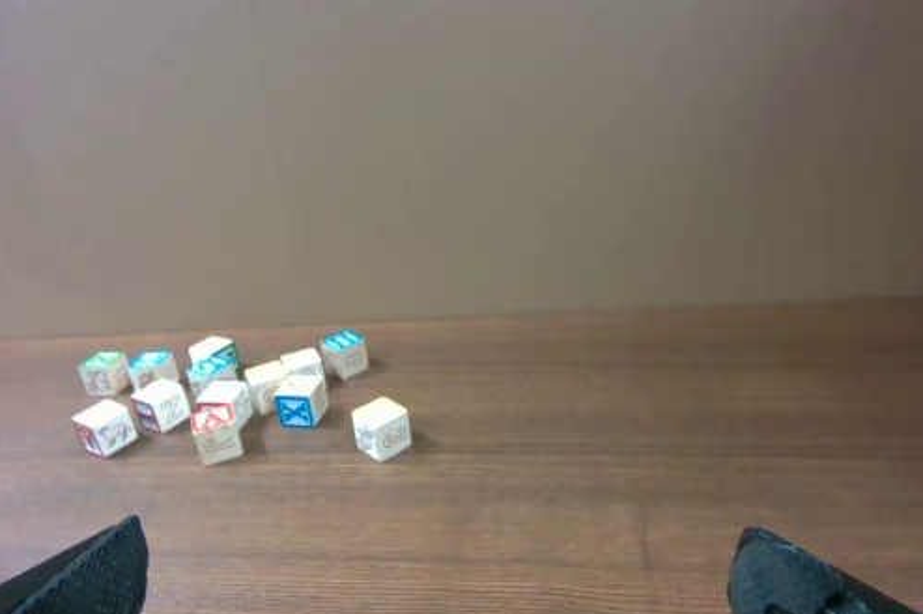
Work out how far left or right the bird cube at 159,400 is from the claw.
=> 221 millimeters to the left
Horizontally speaking, is the pale cube at 301,394 right of the tool tip? Answer yes or no.
=> no
would 600 millimeters of forward travel leave the gripper short of the pale cube at 301,394
Answer yes or no.
=> no
